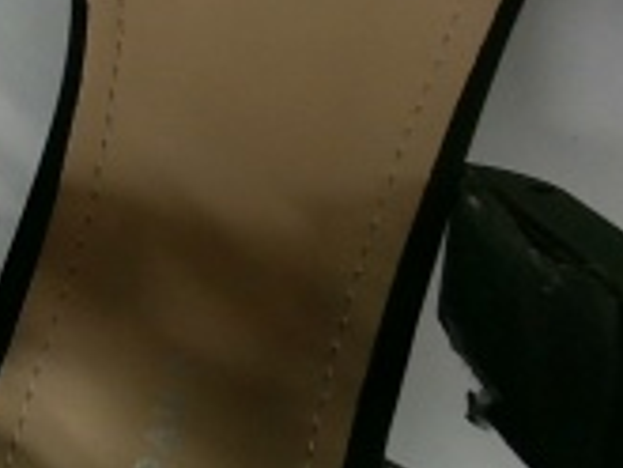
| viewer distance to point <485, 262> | 0.094 metres |
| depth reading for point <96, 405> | 0.082 metres |
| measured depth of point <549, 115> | 0.132 metres |
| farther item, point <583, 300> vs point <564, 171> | point <564, 171> |
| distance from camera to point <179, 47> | 0.080 metres |
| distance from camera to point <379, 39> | 0.084 metres |
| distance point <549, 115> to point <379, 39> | 0.057 metres |
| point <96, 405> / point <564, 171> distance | 0.085 metres |
